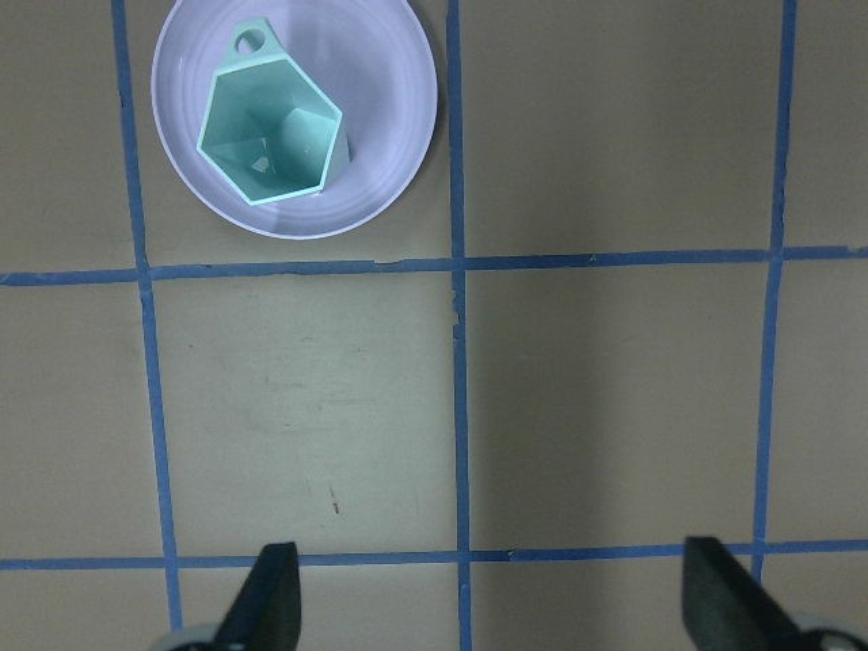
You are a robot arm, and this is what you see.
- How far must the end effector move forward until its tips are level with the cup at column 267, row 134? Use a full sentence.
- Counting only the direction the gripper points, the cup at column 267, row 134 is ahead of the jaw tips by 319 mm.
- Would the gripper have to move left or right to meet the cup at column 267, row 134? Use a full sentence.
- The side of the gripper that the cup at column 267, row 134 is on is the left.
